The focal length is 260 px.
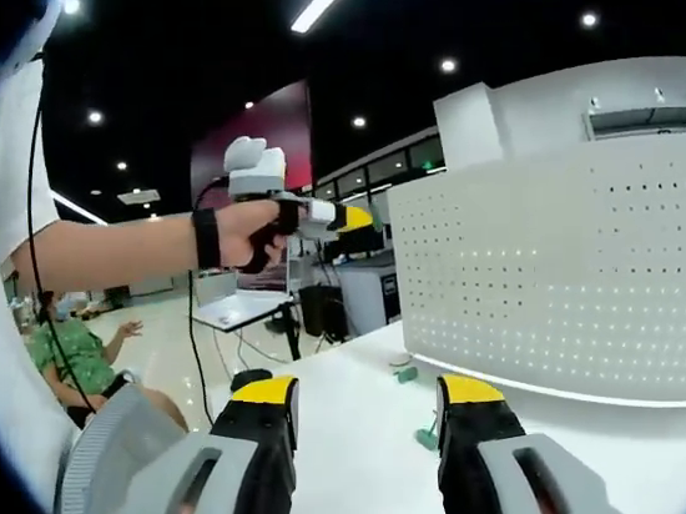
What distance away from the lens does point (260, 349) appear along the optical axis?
100.79 inches

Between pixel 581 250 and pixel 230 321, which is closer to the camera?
pixel 581 250

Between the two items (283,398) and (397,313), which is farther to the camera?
(397,313)

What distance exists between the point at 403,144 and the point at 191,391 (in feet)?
14.196

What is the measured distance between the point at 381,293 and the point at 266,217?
2.167 meters

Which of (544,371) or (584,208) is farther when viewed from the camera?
(544,371)

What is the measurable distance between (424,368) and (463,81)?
3.293 m

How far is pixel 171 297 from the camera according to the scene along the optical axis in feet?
17.455

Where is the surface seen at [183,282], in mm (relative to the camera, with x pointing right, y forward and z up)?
(-3728, 5339, -590)

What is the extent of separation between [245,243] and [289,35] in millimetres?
2653

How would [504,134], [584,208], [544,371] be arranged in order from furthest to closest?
[504,134], [544,371], [584,208]

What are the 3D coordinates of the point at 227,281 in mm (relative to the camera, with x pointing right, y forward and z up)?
(-1845, 3915, -384)

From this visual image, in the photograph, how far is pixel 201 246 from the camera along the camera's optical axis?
0.757 ft

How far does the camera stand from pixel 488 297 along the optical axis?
0.375m

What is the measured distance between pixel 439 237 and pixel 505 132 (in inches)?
105.58

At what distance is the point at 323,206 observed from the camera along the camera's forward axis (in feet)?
0.974

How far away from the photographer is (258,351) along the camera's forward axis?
251.9 centimetres

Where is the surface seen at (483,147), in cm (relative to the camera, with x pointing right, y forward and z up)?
(140.9, 225.0, 112.6)

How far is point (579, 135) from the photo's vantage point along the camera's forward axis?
153.6 centimetres

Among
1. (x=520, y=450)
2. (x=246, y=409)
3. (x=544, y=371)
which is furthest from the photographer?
(x=544, y=371)

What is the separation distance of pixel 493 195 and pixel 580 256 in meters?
0.161

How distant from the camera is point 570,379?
0.822 ft

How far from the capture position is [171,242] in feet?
0.719
